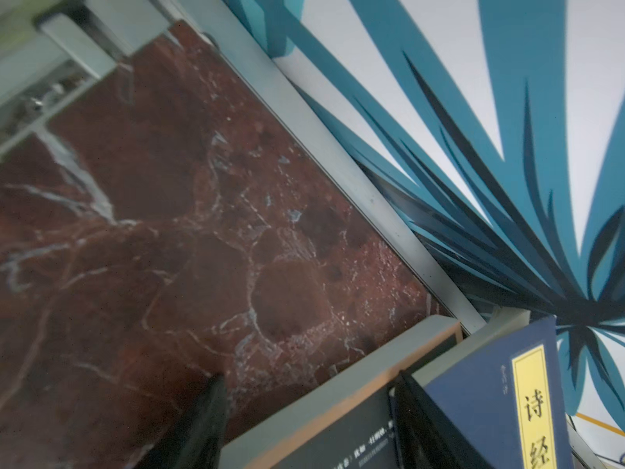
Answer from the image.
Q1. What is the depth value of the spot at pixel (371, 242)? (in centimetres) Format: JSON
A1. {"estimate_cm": 14.4}

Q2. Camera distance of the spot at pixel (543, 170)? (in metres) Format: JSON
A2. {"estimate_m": 0.112}

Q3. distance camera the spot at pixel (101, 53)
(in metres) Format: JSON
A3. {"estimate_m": 0.096}

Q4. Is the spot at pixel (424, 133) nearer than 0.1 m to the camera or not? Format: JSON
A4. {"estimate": false}

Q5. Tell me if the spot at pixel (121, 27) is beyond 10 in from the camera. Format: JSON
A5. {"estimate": false}

